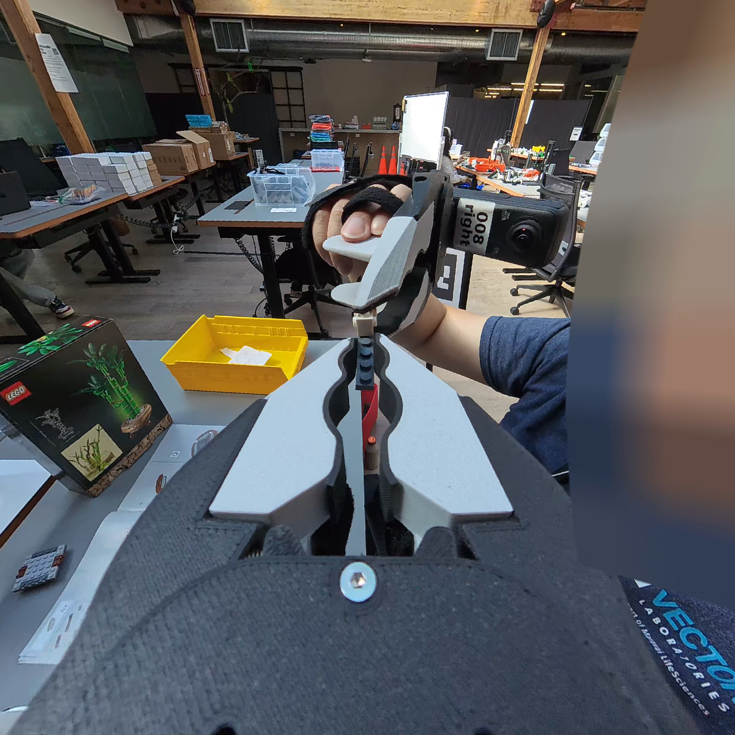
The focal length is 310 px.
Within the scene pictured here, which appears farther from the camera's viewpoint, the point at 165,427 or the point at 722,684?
the point at 165,427

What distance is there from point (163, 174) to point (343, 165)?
2.113 metres

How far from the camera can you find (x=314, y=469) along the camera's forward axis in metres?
0.073

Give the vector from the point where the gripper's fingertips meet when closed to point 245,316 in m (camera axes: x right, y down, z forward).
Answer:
(-1.014, -0.413, 2.405)

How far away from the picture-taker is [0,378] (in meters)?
0.409

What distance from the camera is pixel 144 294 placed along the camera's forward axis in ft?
9.268

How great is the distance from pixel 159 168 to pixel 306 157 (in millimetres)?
2080

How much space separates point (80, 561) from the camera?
47.6 cm

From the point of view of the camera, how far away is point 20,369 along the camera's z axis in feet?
1.393

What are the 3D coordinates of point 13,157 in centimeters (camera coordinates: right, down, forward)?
(-316.7, -187.9, 275.9)

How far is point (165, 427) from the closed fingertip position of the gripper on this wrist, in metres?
0.700

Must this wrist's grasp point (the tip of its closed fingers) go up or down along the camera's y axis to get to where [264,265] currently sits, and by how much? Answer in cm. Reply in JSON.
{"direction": "up", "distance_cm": 62.2}

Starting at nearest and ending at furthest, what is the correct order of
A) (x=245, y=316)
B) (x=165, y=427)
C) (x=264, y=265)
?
1. (x=165, y=427)
2. (x=264, y=265)
3. (x=245, y=316)

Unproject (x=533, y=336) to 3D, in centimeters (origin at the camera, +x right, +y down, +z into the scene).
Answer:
(22.2, -4.2, 41.2)

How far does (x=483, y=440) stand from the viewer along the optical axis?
81 mm

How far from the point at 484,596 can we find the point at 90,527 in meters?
0.709

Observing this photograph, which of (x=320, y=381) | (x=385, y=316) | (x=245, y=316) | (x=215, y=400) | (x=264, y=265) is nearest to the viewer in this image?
(x=320, y=381)

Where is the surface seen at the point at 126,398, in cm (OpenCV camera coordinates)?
(-45.2, 5.8, 57.7)

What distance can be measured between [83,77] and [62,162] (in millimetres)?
4462

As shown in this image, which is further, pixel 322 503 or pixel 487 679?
pixel 322 503

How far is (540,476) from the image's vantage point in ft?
0.234

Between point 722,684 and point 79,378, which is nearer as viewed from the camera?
point 722,684

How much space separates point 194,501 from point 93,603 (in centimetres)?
2.0

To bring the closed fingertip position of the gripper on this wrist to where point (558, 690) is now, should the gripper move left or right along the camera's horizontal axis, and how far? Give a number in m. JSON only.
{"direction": "right", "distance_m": 0.025}

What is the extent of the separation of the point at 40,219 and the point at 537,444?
2.911 m

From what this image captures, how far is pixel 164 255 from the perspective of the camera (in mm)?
3598

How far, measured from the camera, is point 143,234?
4143 millimetres
